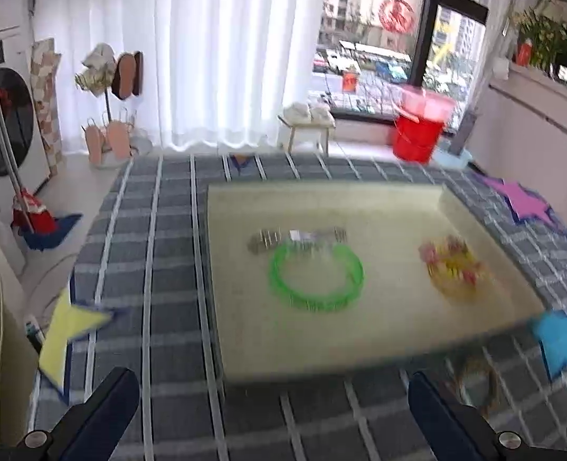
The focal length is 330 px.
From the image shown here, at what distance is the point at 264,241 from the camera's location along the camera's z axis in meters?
0.291

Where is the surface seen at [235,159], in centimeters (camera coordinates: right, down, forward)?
(-6.4, -9.6, 42.7)

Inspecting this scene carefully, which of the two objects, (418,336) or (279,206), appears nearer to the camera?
(418,336)

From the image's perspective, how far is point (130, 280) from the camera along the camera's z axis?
0.244m

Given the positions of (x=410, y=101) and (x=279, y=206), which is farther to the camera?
(x=410, y=101)

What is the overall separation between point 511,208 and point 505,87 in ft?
5.904

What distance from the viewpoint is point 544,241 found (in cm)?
37.6

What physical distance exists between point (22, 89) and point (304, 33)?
56.82 inches

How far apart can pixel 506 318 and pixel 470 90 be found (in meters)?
2.234

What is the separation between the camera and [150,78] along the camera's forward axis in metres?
1.534

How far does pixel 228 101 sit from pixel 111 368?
174.1 centimetres

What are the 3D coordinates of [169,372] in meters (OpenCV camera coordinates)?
(-0.074, 0.089, 0.185)

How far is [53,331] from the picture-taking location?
194 millimetres

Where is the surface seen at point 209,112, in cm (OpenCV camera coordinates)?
(-40.5, -67.6, 172.5)

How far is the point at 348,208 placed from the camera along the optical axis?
35.2 cm

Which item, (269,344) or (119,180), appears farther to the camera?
(119,180)

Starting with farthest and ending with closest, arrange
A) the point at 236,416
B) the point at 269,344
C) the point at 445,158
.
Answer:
the point at 445,158, the point at 269,344, the point at 236,416

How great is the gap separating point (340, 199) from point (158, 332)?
0.753ft

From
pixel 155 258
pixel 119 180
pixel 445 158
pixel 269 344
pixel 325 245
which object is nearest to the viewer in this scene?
pixel 269 344

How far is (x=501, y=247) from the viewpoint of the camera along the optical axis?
11.40 inches

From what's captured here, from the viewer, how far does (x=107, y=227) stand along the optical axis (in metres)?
0.292

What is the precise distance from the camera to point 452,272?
0.272 metres

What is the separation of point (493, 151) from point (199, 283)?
217.5cm
